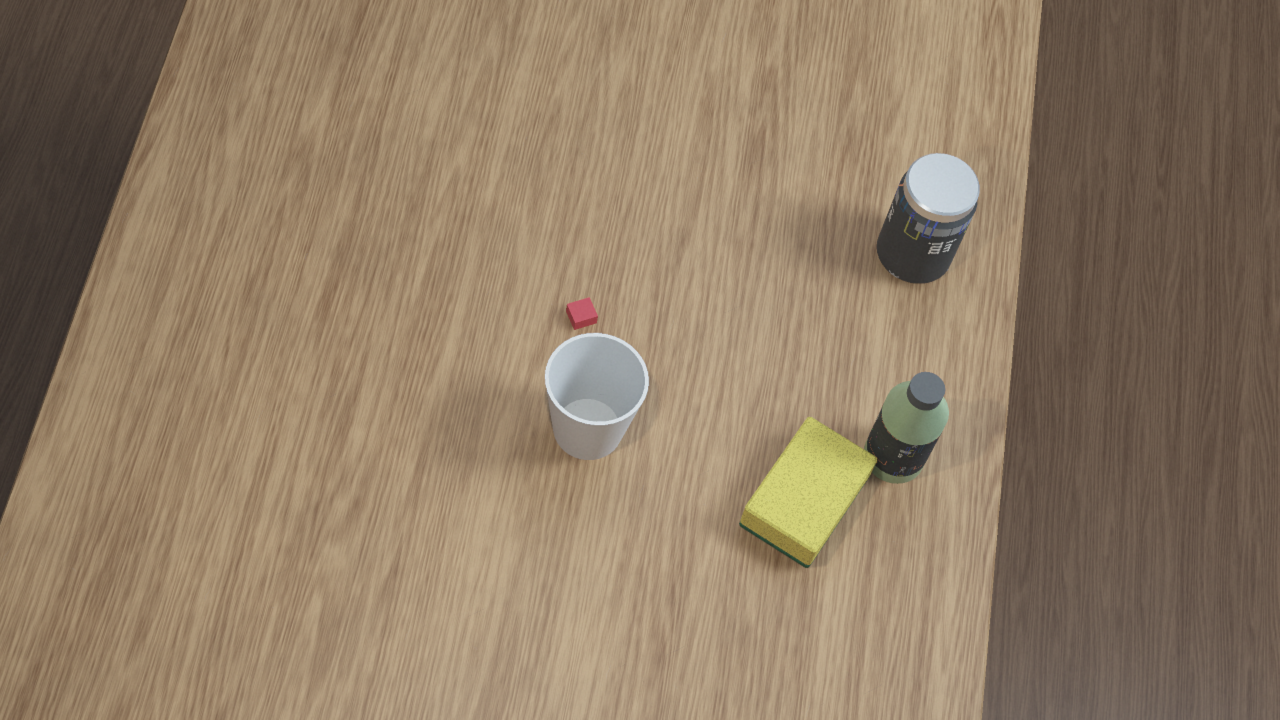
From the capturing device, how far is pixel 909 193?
176.9 cm

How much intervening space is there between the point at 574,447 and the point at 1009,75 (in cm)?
62.3

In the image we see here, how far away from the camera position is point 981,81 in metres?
1.99

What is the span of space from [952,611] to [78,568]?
736mm

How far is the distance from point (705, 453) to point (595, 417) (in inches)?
4.02

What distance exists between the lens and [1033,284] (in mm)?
2989

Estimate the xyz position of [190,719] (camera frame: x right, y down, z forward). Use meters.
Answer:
(-0.360, 0.288, 1.596)

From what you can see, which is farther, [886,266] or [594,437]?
[886,266]

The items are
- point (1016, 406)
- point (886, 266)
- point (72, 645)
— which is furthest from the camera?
point (1016, 406)

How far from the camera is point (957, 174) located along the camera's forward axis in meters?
1.78

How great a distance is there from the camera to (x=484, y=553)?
169.1cm

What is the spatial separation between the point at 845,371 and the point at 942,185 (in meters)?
0.19

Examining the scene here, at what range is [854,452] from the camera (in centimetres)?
173.1

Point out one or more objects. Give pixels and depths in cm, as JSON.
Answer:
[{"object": "bottle", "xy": [908, 428], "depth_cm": 168.1}, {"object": "sponge", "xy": [807, 492], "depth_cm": 170.8}]

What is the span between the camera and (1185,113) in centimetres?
317.5

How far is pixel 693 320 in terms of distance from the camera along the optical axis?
1.82 metres

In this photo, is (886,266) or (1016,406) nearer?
(886,266)

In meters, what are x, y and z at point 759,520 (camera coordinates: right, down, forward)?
(0.102, 0.137, 1.696)
